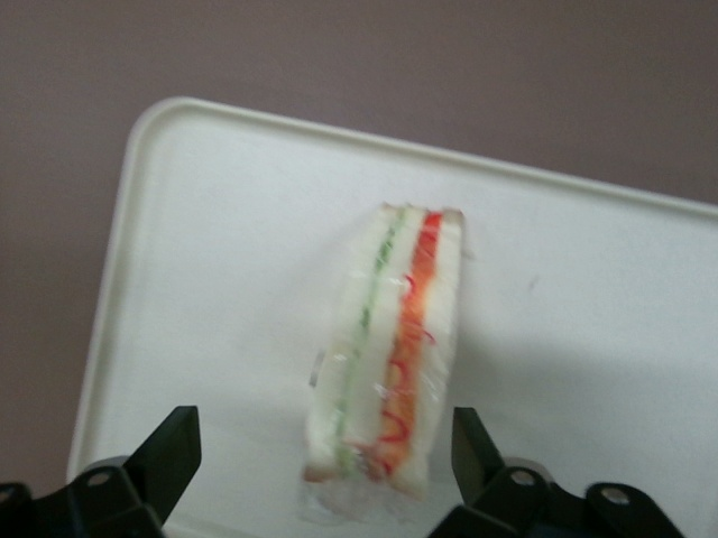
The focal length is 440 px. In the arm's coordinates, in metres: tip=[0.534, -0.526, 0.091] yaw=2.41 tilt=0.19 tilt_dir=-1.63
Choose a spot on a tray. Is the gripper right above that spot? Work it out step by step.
Tray: at (226, 281)
Where the gripper would land: (340, 394)
Error right in the picture ≈ -0.080 m
Error up in the picture ≈ 0.048 m
Picture right, in the arm's axes = (cos(yaw), sin(yaw)) = (cos(2.41), sin(2.41)) = (-0.744, 0.668)
Picture up, in the arm's axes = (-sin(yaw), cos(yaw)) = (-0.668, -0.744)
Move = error right * picture right + error up * picture up = -0.080 * (-0.744, 0.668) + 0.048 * (-0.668, -0.744) = (0.027, -0.089) m
Goal = tip + move = (0.534, -0.526) + (0.027, -0.089) = (0.561, -0.615) m
Length of the move = sqrt(0.027^2 + (-0.089)^2) = 0.093 m
Lined up (within 0.02 m)? 0.093 >= 0.02, so no
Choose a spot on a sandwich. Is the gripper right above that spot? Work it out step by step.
Sandwich: at (392, 363)
Where the gripper would land: (340, 394)
Error right in the picture ≈ 0.022 m
Error up in the picture ≈ 0.013 m
Picture right, in the arm's axes = (cos(yaw), sin(yaw)) = (cos(2.41), sin(2.41)) = (-0.744, 0.668)
Picture up, in the arm's axes = (-sin(yaw), cos(yaw)) = (-0.668, -0.744)
Move = error right * picture right + error up * picture up = 0.022 * (-0.744, 0.668) + 0.013 * (-0.668, -0.744) = (-0.025, 0.005) m
Goal = tip + move = (0.534, -0.526) + (-0.025, 0.005) = (0.509, -0.521) m
Length of the move = sqrt((-0.025)^2 + 0.005^2) = 0.025 m
Lined up (within 0.02 m)? 0.025 >= 0.02, so no
